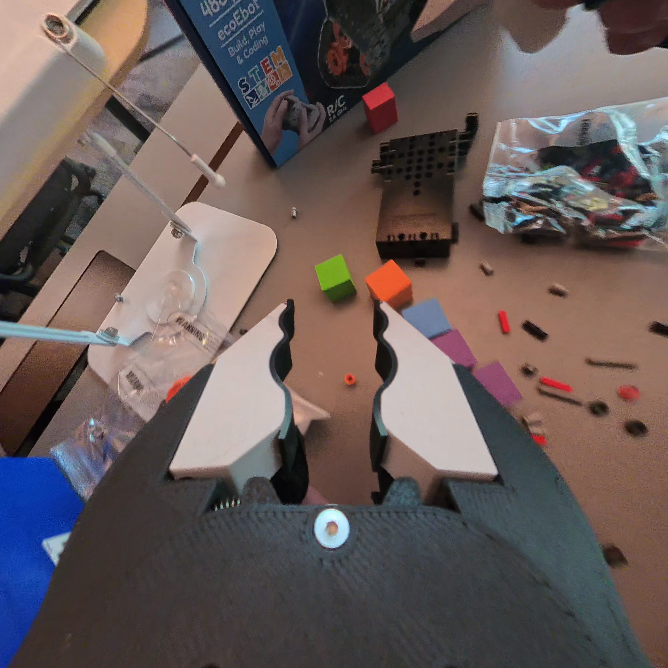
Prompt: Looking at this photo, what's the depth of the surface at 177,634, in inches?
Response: 1.5 in

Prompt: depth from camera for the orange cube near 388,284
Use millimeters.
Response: 210 mm

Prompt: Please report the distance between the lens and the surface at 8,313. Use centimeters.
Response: 147.8 cm

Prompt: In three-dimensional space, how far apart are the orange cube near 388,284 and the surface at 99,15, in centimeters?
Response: 22.6 cm

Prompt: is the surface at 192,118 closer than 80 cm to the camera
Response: Yes

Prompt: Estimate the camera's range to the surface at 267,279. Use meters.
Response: 0.279 m

